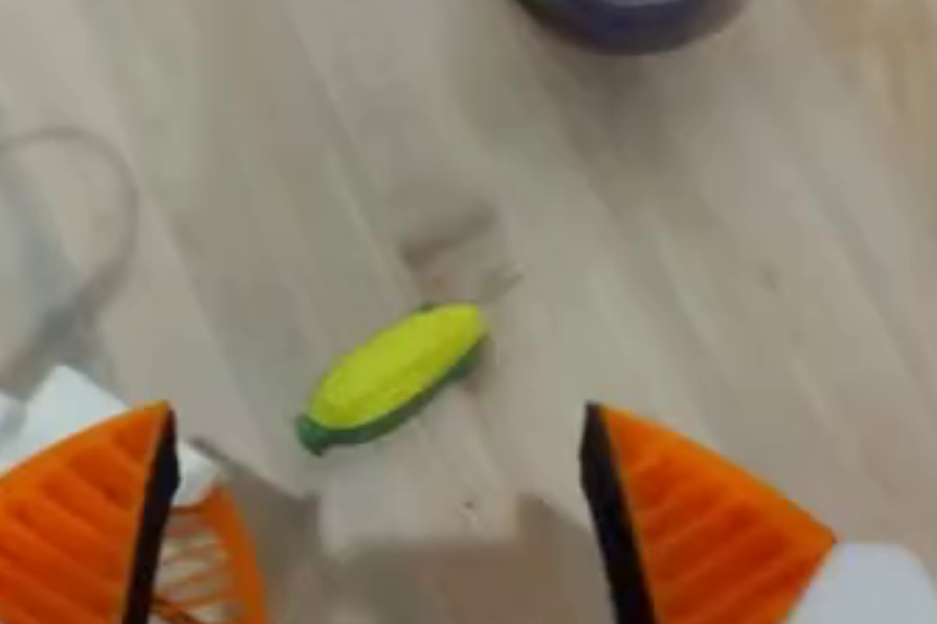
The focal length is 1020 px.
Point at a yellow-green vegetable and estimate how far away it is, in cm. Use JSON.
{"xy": [395, 375], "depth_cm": 42.1}
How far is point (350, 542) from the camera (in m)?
0.442
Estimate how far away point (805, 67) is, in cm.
47.4
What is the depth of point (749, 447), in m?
0.450
